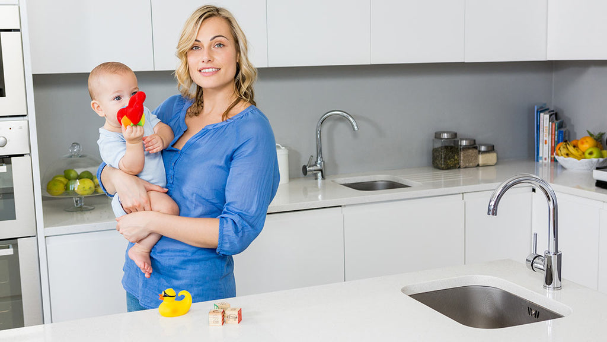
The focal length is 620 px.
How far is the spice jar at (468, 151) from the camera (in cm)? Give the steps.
Opposite edges: (468, 137), (469, 167)
Physical span ~ 16.9 cm
Apparent span = sqrt((469 - 468)**2 + (167 - 137)**2) = 30 px
Depth = focal length * physical span / apparent span = 620 * 16.9 / 30 = 349.3 cm
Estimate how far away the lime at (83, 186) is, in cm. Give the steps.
Opposite edges: (75, 187), (95, 187)
Physical span ~ 8.2 cm
Apparent span = 95 - 75 = 20 px
Depth = focal length * physical span / apparent span = 620 * 8.2 / 20 = 254.2 cm
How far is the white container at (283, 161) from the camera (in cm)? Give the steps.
Opposite edges: (281, 145), (285, 184)
Physical span ~ 19.3 cm
Apparent span = sqrt((285 - 281)**2 + (184 - 145)**2) = 39 px
Depth = focal length * physical span / apparent span = 620 * 19.3 / 39 = 306.8 cm
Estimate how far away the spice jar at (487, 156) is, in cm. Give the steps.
Opposite edges: (487, 143), (487, 166)
Physical span ~ 13.1 cm
Apparent span = 166 - 143 = 23 px
Depth = focal length * physical span / apparent span = 620 * 13.1 / 23 = 353.1 cm
